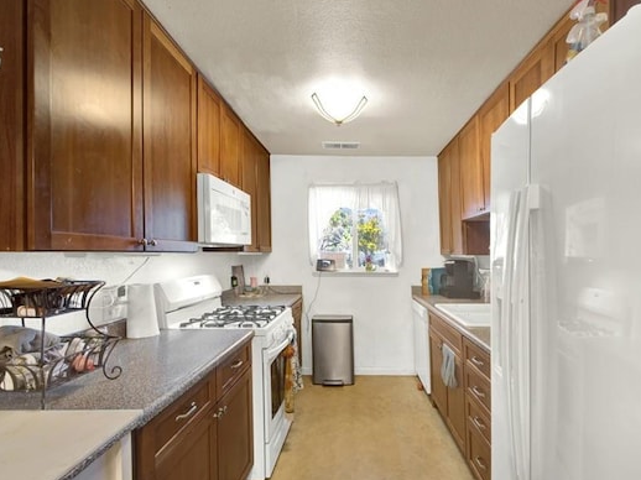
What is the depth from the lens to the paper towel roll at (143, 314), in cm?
174.6
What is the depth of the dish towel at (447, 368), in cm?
224.4
